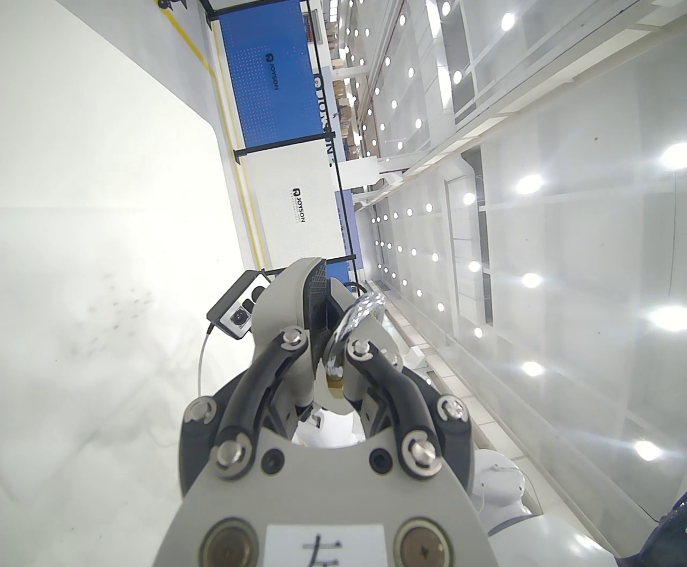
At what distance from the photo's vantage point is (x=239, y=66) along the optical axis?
2.697 metres

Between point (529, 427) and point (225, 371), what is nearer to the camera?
point (225, 371)

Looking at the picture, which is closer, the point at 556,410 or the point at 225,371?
the point at 225,371

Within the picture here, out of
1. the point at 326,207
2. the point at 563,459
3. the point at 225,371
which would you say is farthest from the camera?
the point at 563,459

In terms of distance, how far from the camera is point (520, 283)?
709.8 centimetres

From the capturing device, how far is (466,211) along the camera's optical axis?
27.358 feet

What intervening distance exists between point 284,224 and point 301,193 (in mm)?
430

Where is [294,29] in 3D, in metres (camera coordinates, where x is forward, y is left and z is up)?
(2.615, 0.423, 2.749)

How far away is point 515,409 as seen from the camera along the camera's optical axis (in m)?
7.738

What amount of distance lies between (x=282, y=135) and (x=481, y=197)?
728.9 cm

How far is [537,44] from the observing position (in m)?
5.027

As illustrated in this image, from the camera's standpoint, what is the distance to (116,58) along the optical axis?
11.89 inches

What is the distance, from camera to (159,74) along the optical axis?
160.2cm

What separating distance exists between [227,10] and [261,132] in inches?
51.98

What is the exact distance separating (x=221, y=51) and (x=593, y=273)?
7.915m

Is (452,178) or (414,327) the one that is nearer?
(452,178)

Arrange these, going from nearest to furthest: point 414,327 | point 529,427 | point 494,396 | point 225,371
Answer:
point 225,371, point 529,427, point 494,396, point 414,327

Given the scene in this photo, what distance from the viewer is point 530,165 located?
248.61 inches

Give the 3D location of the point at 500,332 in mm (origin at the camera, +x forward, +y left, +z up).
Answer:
(7949, -5263, -1533)

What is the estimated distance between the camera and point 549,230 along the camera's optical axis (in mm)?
6165

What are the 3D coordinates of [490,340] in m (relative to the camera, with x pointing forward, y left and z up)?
(8.311, -5.174, -1.864)

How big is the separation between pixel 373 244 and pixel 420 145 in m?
4.067

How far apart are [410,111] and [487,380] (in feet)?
31.864
